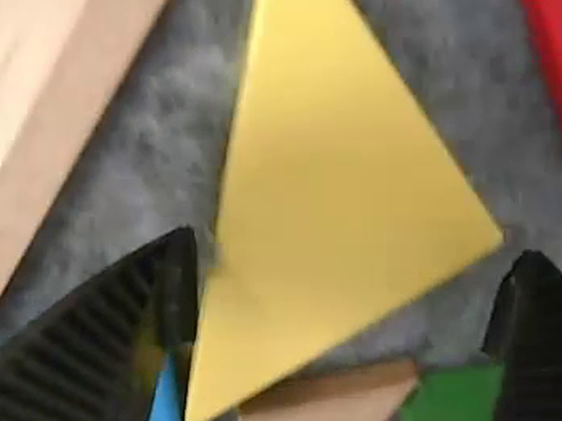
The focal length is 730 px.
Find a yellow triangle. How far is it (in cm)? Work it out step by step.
Position in the image: (338, 158)
Edge pixels: (225, 159), (482, 202)
Size in pixels = √((482 − 225)² + (202 − 159)²) = 261 px
Real size ≈ 4.2 cm
Distance = focal length × real size / size in pixels = 730 × 4.2 / 261 = 11.7 cm
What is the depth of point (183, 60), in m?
0.119
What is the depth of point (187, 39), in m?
0.118
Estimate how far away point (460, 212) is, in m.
0.118
